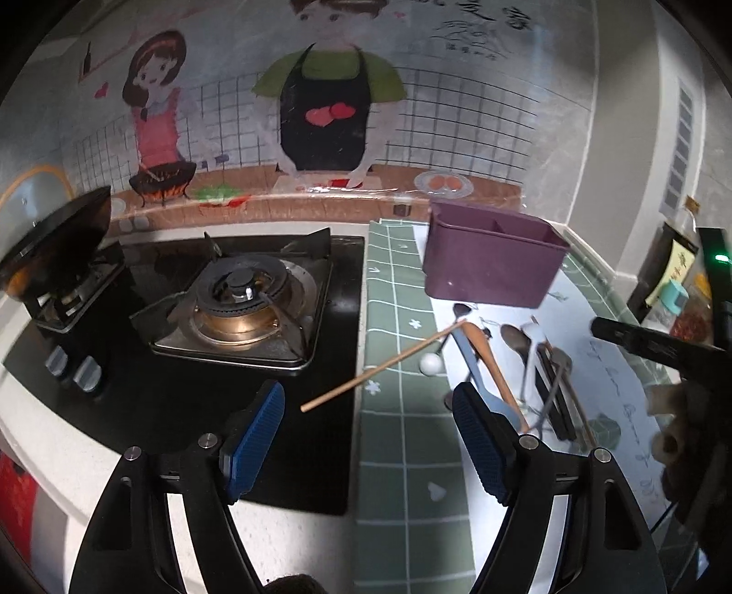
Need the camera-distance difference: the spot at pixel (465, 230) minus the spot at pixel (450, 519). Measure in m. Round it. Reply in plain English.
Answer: The spot at pixel (465, 230) is 0.14 m farther back.
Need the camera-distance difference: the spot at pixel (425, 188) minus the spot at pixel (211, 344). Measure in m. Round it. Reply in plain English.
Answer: The spot at pixel (425, 188) is 0.23 m farther back.
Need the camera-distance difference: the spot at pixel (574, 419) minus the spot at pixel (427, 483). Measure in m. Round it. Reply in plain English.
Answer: The spot at pixel (574, 419) is 0.03 m farther back.
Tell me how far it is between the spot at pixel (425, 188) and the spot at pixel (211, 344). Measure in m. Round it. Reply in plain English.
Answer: Roughly 0.45 m.
